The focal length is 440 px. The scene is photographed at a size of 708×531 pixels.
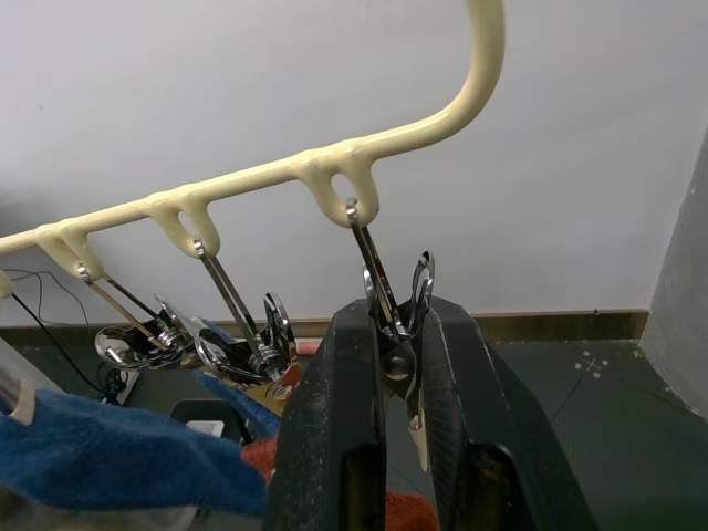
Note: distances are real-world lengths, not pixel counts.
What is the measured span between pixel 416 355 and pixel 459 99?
5.6 centimetres

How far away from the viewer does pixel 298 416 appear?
0.066 m

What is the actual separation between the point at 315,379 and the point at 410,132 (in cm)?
5.7

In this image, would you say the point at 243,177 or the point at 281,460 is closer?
the point at 281,460

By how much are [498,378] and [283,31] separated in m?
0.810

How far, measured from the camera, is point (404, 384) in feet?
0.327

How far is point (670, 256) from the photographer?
2.849 feet

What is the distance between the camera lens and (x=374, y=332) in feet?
0.269

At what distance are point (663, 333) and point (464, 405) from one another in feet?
3.649

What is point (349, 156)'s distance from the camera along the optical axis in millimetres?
99

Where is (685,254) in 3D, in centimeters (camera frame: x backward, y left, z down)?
(-82.6, -64.1, -1.6)

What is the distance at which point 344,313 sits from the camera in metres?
0.088

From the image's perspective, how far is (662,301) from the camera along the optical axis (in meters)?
0.929

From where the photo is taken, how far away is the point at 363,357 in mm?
74

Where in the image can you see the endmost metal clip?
(395, 304)

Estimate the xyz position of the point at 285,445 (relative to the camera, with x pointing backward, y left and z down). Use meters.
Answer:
(-0.063, 0.010, 0.027)

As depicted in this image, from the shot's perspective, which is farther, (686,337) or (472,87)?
(686,337)
